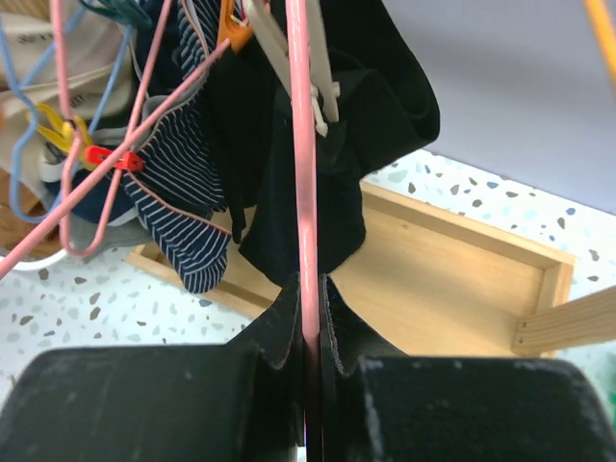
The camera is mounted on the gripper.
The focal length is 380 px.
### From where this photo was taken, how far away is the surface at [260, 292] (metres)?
0.552 m

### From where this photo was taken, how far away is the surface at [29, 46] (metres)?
0.249 m

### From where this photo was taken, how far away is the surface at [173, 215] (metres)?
0.307 m

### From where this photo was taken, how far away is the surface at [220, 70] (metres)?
0.289 m

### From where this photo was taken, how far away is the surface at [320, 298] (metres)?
0.112 m

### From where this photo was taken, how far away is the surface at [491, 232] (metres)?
0.521 m

